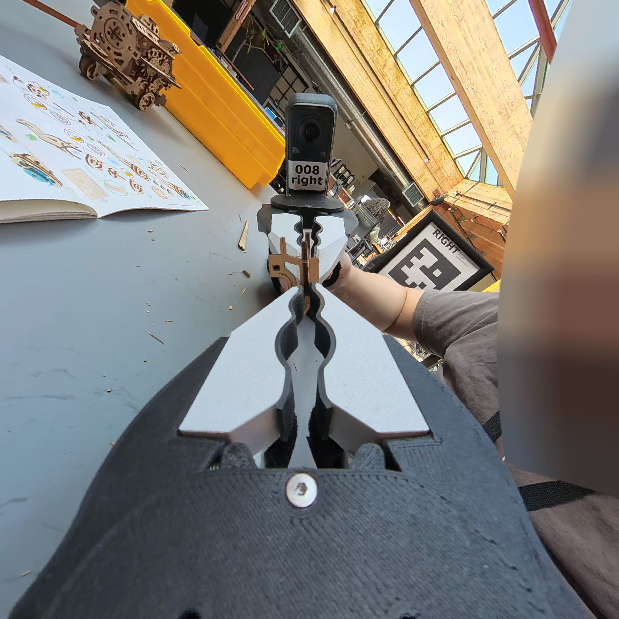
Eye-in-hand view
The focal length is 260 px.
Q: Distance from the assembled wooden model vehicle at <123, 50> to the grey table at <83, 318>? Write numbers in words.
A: Thirty-four centimetres
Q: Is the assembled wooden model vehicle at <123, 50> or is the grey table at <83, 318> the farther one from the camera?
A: The assembled wooden model vehicle
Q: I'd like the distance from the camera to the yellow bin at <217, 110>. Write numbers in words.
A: Forty-three centimetres
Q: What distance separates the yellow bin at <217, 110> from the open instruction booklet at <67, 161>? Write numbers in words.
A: Thirty-four centimetres
